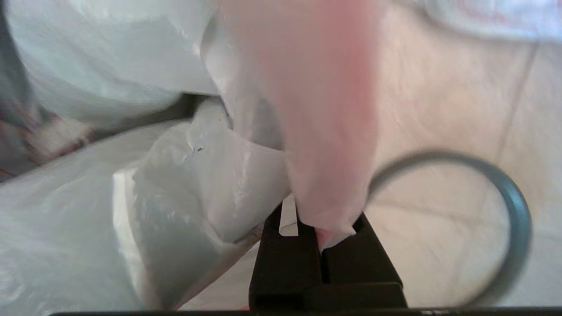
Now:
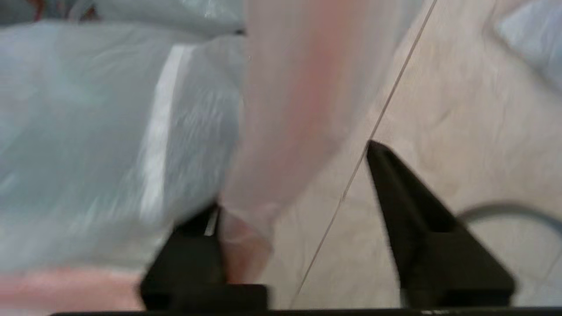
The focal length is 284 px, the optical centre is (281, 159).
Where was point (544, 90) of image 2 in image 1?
[433, 32]
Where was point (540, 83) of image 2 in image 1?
[427, 26]
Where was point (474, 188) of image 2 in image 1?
[390, 142]
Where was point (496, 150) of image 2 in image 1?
[402, 100]
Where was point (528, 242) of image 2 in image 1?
[453, 185]
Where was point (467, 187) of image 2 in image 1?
[383, 142]
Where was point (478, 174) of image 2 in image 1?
[390, 127]
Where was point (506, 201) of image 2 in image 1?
[423, 149]
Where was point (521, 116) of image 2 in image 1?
[418, 61]
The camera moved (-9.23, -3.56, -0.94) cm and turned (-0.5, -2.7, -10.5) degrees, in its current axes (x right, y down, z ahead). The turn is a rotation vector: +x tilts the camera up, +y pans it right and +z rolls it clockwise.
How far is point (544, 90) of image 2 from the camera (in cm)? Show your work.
In image 1: (433, 32)
Lens distortion: small
Without the rotation = (433, 32) rotated by (0.5, 2.7, 10.5) degrees = (473, 57)
Parallax in x = 473 - 544 = -71 px
Pixels from centre = 473 - 281 = 192 px
Depth = (focal length * move right - pixels from centre * move ahead) / parallax = (284 * (-9.23) - 192 * (-0.94)) / (-71) = (-2621.32 - (-180.48)) / (-71) = -2440.84 / (-71) = 34.4 cm
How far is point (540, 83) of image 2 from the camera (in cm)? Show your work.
In image 1: (427, 26)
Lens distortion: small
Without the rotation = (427, 26) rotated by (0.5, 2.7, 10.5) degrees = (468, 50)
Parallax in x = 468 - 540 = -72 px
Pixels from centre = 468 - 281 = 187 px
Depth = (focal length * move right - pixels from centre * move ahead) / parallax = (284 * (-9.23) - 187 * (-0.94)) / (-72) = (-2621.32 - (-175.78)) / (-72) = -2445.54 / (-72) = 34.0 cm
